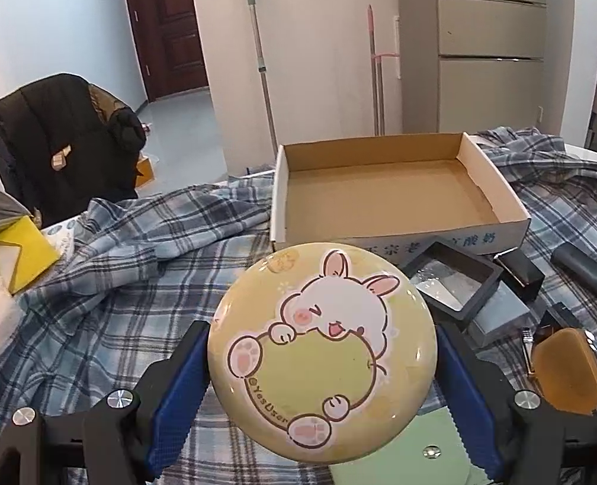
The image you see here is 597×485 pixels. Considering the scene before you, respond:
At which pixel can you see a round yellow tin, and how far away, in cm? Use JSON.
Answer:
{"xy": [324, 352], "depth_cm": 9.7}

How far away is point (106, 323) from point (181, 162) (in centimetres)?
227.2

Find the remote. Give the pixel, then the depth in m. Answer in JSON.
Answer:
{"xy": [590, 272], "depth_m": 0.257}

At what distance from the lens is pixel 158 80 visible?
3873mm

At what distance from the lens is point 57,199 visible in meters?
1.23

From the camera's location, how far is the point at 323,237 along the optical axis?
1.195ft

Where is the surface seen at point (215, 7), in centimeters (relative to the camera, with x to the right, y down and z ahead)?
(-39.6, -106.0, 138.2)

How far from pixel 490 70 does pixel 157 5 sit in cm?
379.3

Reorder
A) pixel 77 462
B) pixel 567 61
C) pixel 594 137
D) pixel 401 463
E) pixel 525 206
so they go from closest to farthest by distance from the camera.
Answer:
pixel 77 462
pixel 401 463
pixel 525 206
pixel 567 61
pixel 594 137

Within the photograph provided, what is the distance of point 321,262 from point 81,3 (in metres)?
3.60

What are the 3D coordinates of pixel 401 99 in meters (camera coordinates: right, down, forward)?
(0.521, -0.729, 1.706)

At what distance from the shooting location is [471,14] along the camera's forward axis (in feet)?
3.44

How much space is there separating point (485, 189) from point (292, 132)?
1.51 meters

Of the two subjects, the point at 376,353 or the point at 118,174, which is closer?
the point at 376,353

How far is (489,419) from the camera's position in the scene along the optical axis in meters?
0.07

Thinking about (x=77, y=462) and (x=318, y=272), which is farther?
(x=318, y=272)

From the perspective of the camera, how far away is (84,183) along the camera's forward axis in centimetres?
125.0

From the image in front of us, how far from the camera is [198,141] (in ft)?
8.74

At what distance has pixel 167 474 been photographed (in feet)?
0.64
